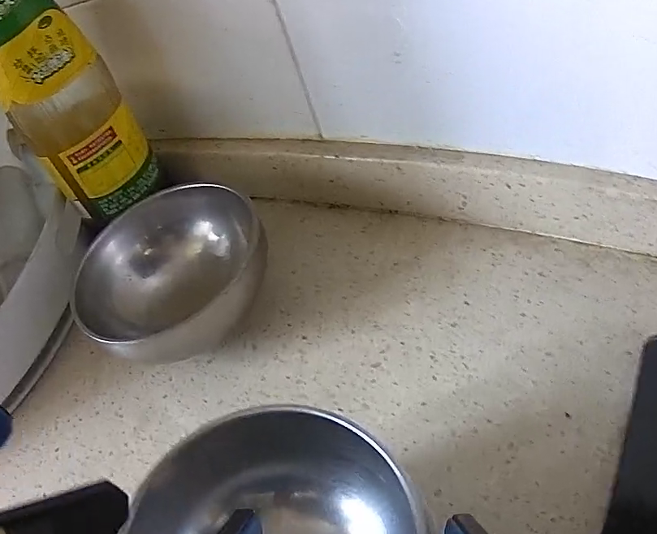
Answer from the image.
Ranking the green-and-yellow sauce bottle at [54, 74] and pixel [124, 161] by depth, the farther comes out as pixel [124, 161].
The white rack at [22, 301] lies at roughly 345 millimeters from the camera.
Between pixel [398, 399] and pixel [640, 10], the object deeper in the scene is pixel [398, 399].
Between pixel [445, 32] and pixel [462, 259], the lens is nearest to pixel [445, 32].
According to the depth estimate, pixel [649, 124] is 270 millimeters from the camera.
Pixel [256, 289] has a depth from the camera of 319 millimeters.
